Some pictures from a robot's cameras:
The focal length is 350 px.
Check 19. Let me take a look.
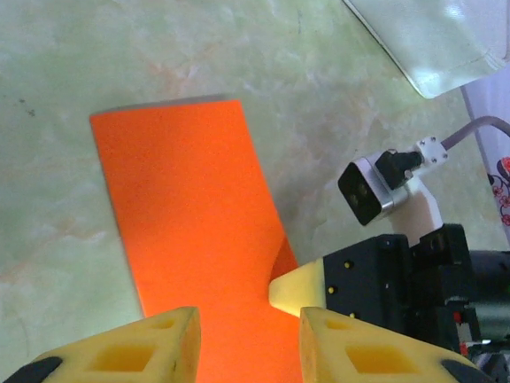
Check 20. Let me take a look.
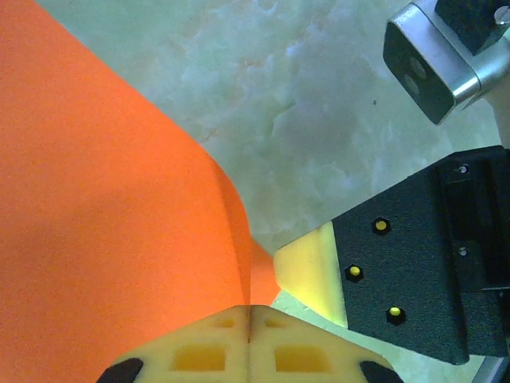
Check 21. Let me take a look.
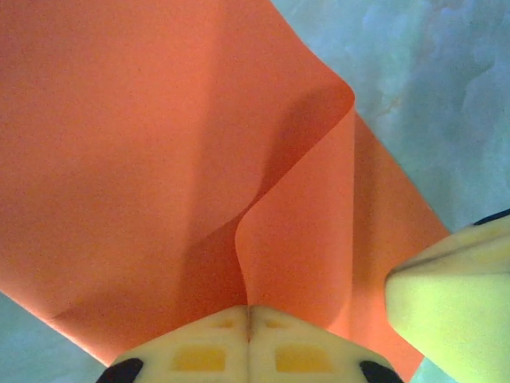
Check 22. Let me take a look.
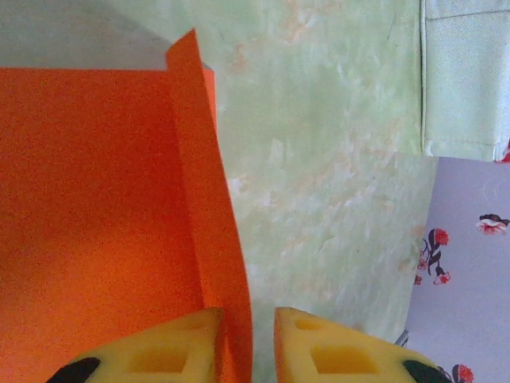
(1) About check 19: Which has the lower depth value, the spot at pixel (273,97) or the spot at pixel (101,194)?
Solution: spot at pixel (101,194)
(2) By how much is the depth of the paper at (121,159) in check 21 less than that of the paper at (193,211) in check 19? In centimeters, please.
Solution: 13.8
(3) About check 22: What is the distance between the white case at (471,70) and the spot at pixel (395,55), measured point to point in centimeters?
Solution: 11.2
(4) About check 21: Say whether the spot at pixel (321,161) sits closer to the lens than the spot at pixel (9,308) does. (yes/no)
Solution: No.
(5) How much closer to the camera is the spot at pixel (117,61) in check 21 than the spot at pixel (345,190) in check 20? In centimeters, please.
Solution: 11.8
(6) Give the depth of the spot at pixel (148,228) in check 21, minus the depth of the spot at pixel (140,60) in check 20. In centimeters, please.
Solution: -6.0
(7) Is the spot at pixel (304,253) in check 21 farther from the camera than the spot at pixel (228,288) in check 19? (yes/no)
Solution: No.
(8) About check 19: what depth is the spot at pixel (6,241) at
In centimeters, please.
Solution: 15.6
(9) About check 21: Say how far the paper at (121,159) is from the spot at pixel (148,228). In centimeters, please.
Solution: 1.8
